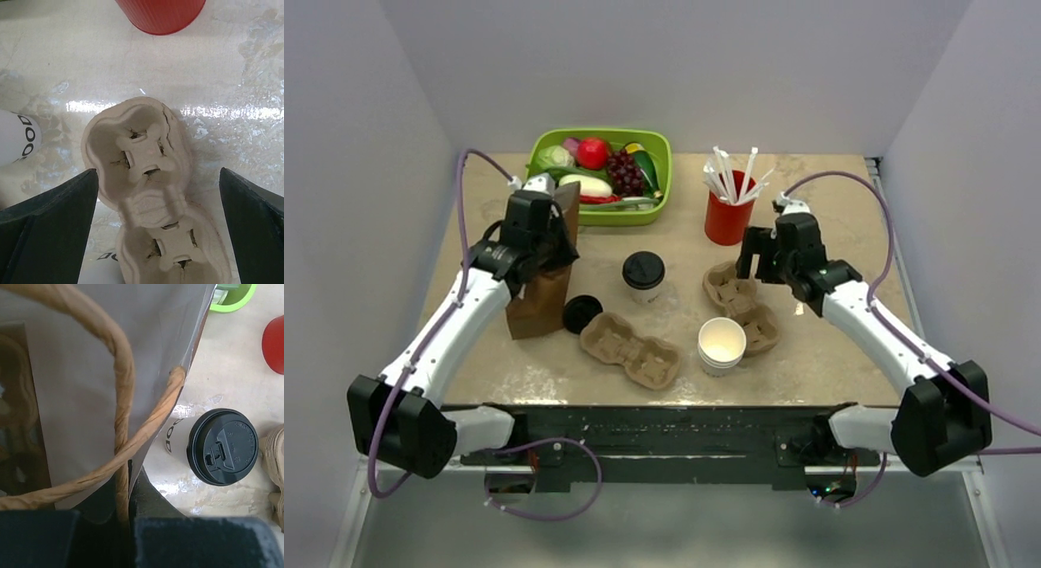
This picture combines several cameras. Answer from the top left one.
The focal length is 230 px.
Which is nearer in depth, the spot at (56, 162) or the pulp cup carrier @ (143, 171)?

the pulp cup carrier @ (143, 171)

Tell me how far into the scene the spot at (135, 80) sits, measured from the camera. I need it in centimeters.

about 29.4 cm

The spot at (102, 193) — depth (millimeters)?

about 241 mm

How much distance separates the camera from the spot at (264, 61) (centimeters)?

about 24.9 cm

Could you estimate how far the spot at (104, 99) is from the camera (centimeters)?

about 30.7 cm

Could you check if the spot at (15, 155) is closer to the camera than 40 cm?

yes

